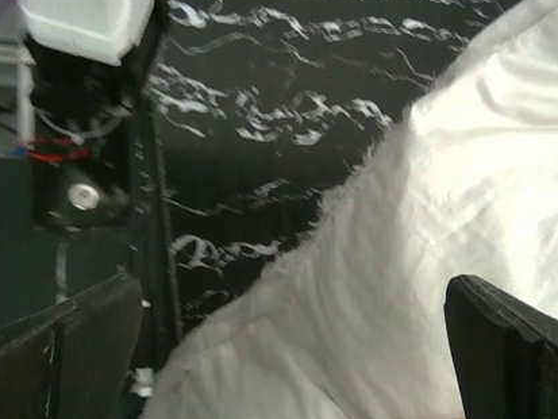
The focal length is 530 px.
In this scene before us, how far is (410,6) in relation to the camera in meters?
0.58

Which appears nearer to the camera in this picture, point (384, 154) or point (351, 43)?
point (384, 154)

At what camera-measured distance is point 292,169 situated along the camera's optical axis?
19.09 inches

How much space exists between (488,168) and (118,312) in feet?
0.48

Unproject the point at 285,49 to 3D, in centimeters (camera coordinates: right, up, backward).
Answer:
(0.7, 15.4, -51.6)

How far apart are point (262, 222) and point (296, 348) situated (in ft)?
0.78

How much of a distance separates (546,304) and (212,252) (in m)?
0.30

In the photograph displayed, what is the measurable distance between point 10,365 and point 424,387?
145mm

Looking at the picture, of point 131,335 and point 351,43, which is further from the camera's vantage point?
point 351,43

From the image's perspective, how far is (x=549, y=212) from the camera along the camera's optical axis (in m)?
0.20

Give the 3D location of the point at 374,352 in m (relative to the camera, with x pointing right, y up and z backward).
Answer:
(0.037, -0.055, -0.201)

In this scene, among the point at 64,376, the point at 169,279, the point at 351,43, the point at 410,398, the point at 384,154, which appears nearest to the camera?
the point at 64,376

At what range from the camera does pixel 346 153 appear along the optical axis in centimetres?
50.7

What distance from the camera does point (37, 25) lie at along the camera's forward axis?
28.3 cm

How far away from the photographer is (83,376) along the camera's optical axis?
112mm

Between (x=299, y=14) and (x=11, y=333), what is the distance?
488mm

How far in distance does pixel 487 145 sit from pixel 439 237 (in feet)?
0.14

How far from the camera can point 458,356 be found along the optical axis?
132 mm

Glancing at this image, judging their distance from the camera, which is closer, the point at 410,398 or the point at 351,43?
the point at 410,398

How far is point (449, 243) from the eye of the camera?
19.8 cm

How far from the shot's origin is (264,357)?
0.25 m

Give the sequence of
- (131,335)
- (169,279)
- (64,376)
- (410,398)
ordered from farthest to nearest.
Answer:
1. (169,279)
2. (410,398)
3. (131,335)
4. (64,376)

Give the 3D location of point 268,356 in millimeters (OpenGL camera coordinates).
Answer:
(-5, -68, -245)
